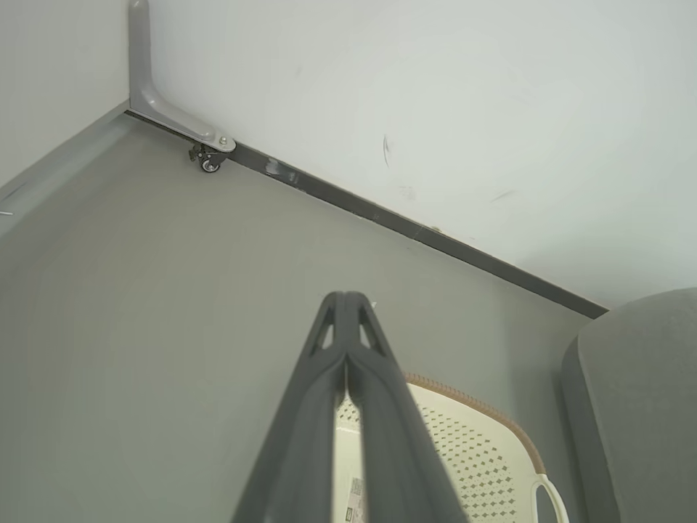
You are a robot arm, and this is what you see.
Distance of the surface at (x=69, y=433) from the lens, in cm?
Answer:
39.6 cm
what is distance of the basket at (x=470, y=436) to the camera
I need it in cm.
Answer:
47.8 cm
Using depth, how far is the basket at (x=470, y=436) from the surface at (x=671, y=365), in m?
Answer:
0.313 m
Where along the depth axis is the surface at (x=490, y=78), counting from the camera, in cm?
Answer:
56.2 cm
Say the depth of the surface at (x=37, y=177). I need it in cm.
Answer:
54.1 cm
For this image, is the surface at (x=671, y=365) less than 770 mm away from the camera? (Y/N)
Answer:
Y
